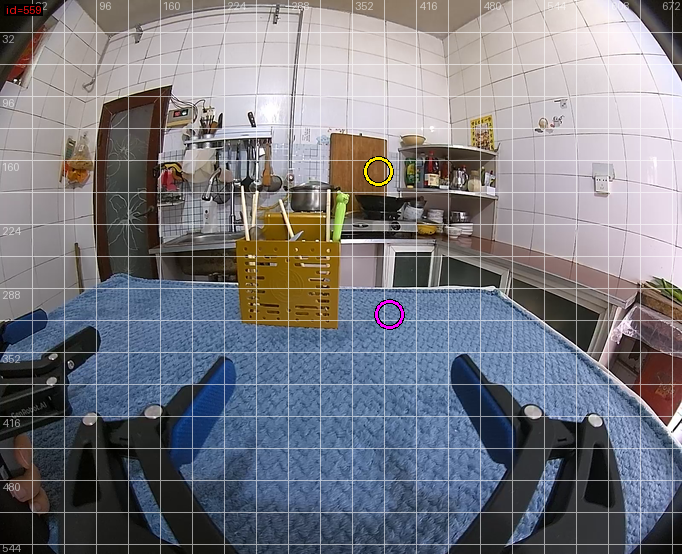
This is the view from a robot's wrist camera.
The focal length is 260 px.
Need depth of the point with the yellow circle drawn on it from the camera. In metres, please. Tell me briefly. 1.78 m.
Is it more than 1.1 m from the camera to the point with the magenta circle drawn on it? no
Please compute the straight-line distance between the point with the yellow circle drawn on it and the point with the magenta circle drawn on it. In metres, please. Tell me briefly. They're about 1.60 m apart.
